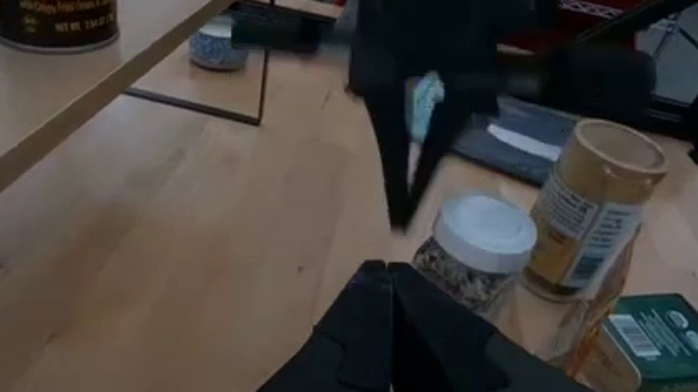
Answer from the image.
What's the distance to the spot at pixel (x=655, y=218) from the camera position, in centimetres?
47.7 cm
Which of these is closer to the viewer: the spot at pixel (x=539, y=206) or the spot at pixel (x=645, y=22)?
The spot at pixel (x=539, y=206)
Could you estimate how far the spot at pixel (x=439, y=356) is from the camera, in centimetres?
6.9 cm
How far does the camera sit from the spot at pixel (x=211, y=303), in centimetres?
31.0 cm
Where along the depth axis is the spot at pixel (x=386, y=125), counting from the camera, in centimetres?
25.1 cm
